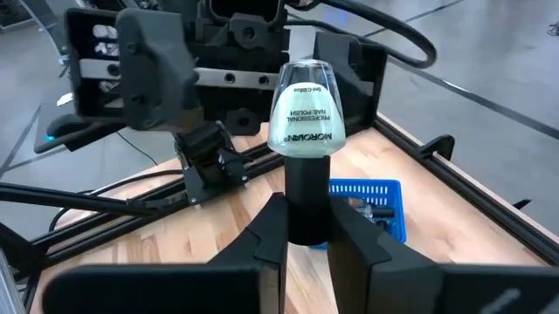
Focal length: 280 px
[request] Find the depth of the bottle @ (304, 118). (Unit: cm) Leave out the unit.
[reply] 8.5
[request] I need to know which is nearer the camera, point (364, 211) or point (43, 134).
[reply] point (364, 211)
[request] Quick one: depth of point (368, 245), in cm? Leave out the unit.
[reply] 6.6
[request] Which object, point (368, 292) or point (531, 25), has more distance to the camera?
[reply] point (531, 25)
[request] Compute the norm of the vector from the bottle @ (304, 118) to point (368, 245). (Unit: cm) Leave out the unit.
[reply] 4.0
[request] I need to know which of point (333, 212) and point (423, 131) is farther from the camera.
[reply] point (423, 131)
